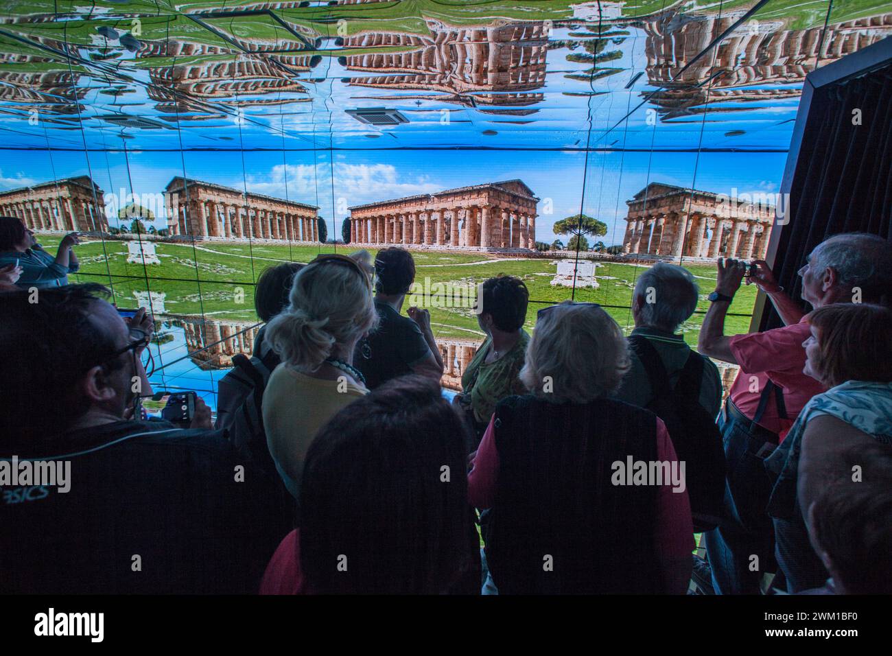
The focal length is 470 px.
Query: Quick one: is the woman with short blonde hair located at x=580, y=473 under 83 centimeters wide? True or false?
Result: true
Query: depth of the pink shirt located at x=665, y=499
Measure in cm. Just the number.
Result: 96.2
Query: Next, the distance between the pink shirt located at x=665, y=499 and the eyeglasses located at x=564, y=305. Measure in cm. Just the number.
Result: 45.8
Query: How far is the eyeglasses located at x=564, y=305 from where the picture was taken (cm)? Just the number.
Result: 107.1
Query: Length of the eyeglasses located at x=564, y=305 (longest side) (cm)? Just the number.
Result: 14.9
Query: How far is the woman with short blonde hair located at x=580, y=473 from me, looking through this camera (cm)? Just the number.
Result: 95.0
